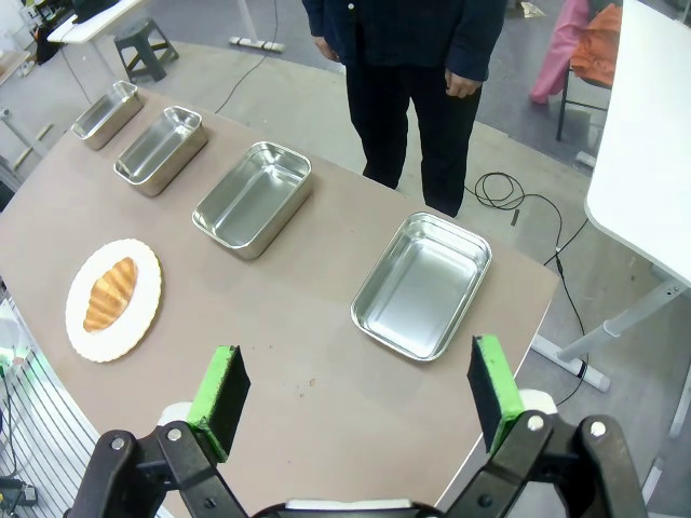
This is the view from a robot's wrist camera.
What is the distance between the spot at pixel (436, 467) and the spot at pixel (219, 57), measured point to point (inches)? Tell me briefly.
Somewhere around 111.4 in.
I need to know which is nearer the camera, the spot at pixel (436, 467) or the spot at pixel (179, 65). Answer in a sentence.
It's the spot at pixel (436, 467).
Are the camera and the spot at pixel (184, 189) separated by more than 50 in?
no
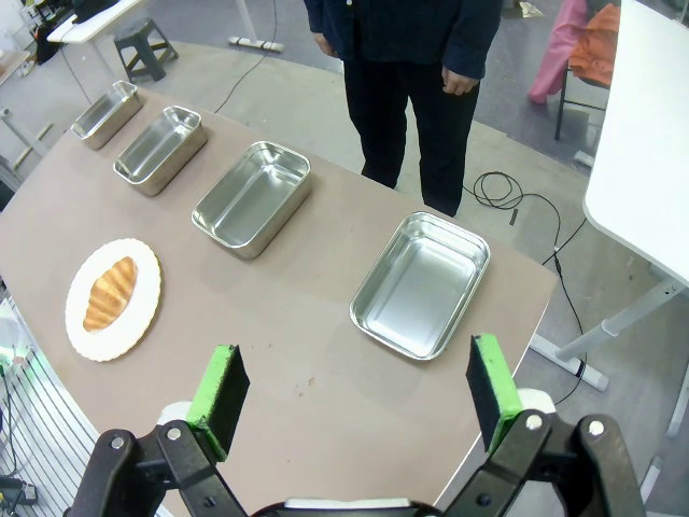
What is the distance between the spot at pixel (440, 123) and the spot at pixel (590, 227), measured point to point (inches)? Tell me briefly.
Somewhere around 36.7 in.
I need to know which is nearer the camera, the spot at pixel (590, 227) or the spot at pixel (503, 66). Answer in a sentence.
It's the spot at pixel (590, 227).
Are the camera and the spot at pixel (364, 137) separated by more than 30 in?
yes
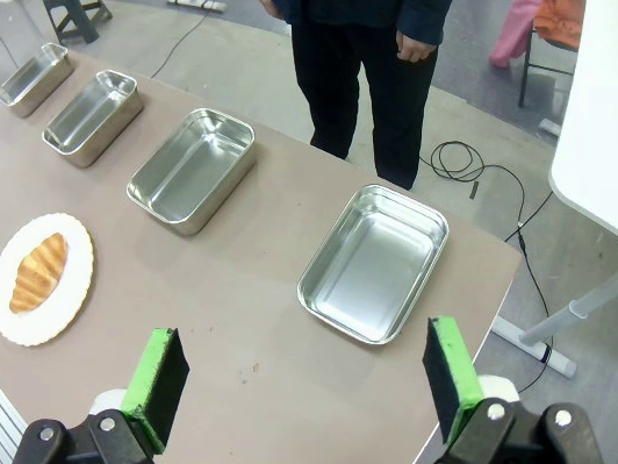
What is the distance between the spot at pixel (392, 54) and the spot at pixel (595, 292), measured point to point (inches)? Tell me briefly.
Somewhere around 29.1 in.
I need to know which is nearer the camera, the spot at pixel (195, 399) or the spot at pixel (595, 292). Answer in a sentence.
It's the spot at pixel (195, 399).
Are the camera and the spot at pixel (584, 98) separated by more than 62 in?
no
